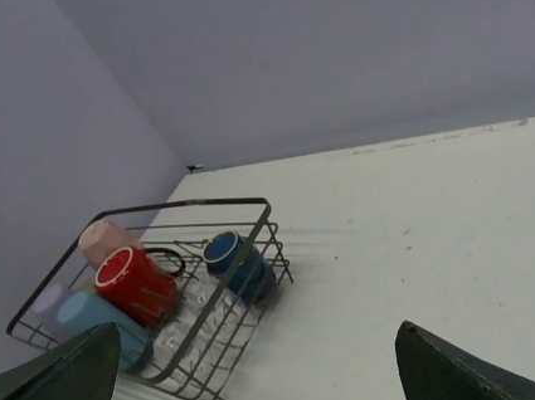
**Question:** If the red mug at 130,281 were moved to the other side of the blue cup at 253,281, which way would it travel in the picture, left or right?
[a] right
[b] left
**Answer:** [a]

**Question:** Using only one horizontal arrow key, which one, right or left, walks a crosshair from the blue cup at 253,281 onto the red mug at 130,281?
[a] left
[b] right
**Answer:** [a]

